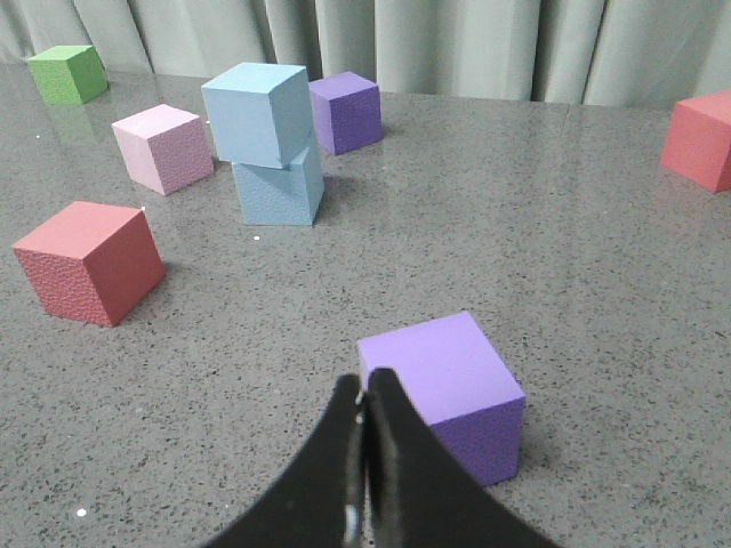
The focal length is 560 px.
sensor-to-purple cube at <442, 389> distance (millimeters): 253
depth order the point at <419, 448> vs the point at <559, 249> - farther: point at <559, 249>
distance from camera to the point at <275, 317> (millimeters): 391
camera range to the point at <682, 409> (millimeters): 308
estimated depth of the point at <386, 434> (millimeters): 88
distance from camera to the point at <286, 312> (millimeters): 395
the point at <457, 277> z distance from camera (millimeters): 411
